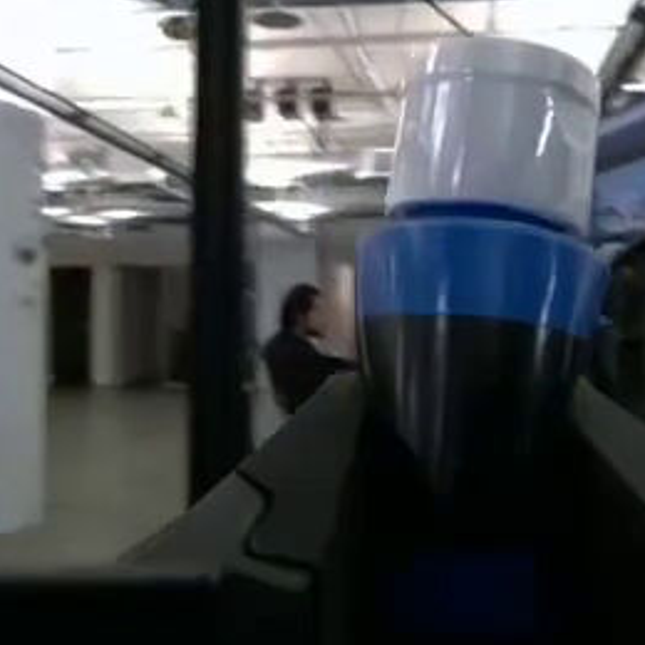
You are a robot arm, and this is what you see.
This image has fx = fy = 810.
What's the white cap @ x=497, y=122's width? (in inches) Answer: 1 inch
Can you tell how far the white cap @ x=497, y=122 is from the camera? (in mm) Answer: 95 millimeters
